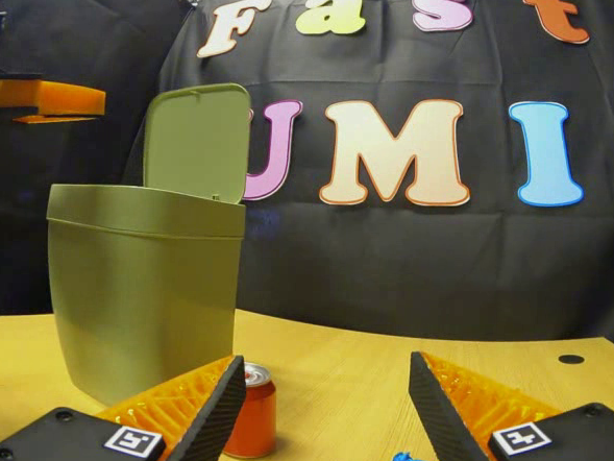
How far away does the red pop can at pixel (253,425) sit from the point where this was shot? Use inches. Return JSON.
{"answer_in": 10.4}
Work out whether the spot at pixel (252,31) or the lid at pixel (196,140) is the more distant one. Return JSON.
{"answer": "spot at pixel (252,31)"}
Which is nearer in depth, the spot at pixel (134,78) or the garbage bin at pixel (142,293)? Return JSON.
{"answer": "garbage bin at pixel (142,293)"}
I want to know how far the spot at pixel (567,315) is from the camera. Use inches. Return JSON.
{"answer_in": 22.7}
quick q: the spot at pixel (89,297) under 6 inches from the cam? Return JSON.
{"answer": false}
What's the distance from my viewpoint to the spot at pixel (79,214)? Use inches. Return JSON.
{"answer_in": 11.4}
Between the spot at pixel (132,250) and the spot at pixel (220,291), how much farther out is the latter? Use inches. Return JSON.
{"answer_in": 4.4}
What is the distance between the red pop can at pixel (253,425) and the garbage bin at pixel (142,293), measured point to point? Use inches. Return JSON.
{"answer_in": 7.0}
